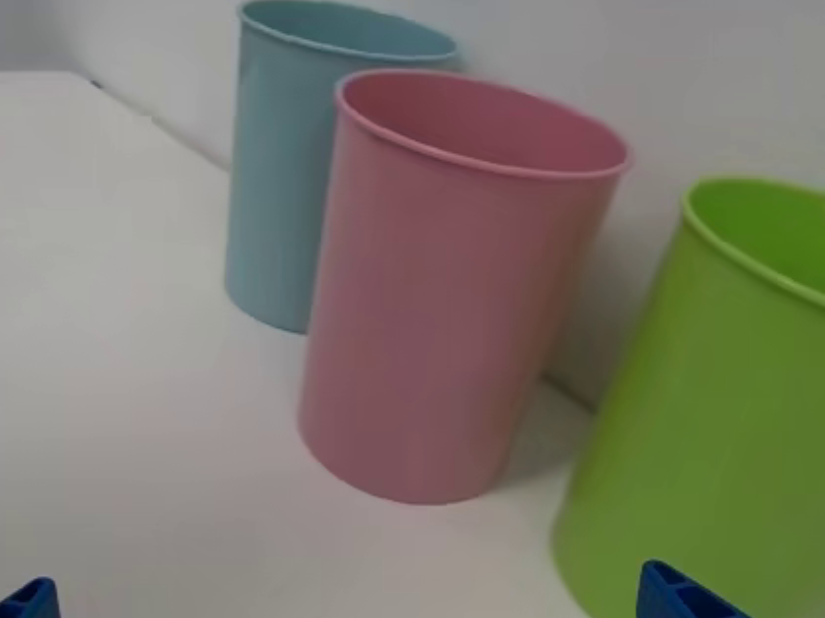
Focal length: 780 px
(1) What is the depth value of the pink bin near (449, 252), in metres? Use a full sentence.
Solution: The pink bin near (449, 252) sits 0.385 m from the camera.
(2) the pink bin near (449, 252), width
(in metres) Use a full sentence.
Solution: The real-world width of the pink bin near (449, 252) is close to 0.140 m.
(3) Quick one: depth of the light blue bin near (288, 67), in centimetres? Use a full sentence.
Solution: The estimated depth of the light blue bin near (288, 67) from the camera is 50.8 cm.
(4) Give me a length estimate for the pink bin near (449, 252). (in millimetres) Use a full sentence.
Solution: The longest side of the pink bin near (449, 252) is approximately 266 mm.
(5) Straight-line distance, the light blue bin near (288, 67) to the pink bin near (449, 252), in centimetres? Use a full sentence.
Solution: Between the light blue bin near (288, 67) and the pink bin near (449, 252), the distance is 20.7 cm.
